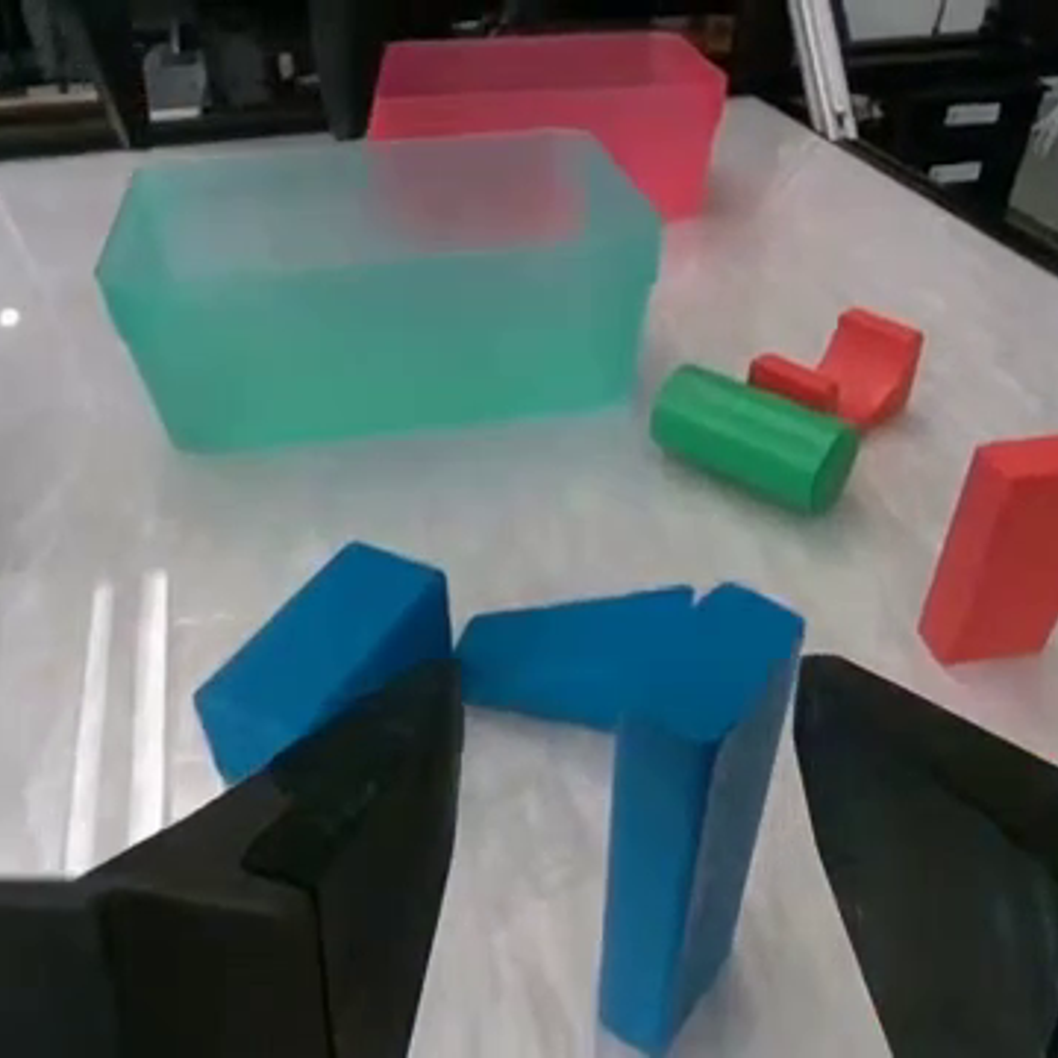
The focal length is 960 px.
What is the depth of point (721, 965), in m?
0.184
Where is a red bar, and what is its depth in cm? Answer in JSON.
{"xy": [1041, 480], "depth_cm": 21.3}
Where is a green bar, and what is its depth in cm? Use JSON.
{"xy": [774, 445], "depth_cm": 29.0}
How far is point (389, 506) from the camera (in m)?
0.307
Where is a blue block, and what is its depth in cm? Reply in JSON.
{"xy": [362, 627], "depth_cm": 21.8}
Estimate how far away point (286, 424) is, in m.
0.332
